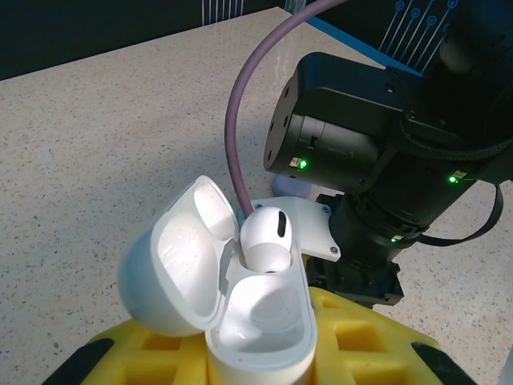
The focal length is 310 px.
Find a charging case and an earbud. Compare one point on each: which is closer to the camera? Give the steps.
Charging case: at (186, 282), depth ~ 5.9 cm
Earbud: at (266, 232), depth ~ 8.3 cm
Compare the depths: 5.9 < 8.3
Answer: charging case
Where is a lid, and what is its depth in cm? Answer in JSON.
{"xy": [170, 292], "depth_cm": 5.3}
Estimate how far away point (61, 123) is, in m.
0.426
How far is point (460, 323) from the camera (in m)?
0.326
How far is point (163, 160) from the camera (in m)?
0.410
